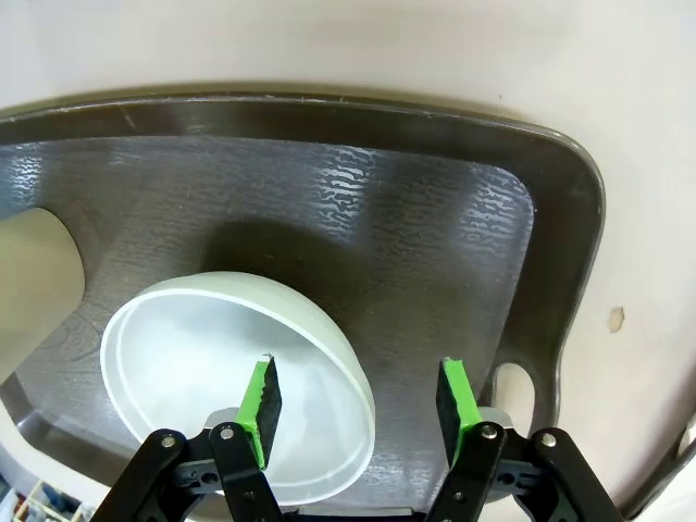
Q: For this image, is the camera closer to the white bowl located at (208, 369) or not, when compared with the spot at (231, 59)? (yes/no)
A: no
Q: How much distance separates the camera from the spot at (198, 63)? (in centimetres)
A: 13.9 cm
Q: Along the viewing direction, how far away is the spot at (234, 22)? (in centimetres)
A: 13.1 cm
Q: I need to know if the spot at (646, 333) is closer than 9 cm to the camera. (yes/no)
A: no
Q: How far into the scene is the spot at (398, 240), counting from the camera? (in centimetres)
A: 15.8 cm
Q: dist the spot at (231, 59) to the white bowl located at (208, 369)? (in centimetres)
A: 13.6 cm
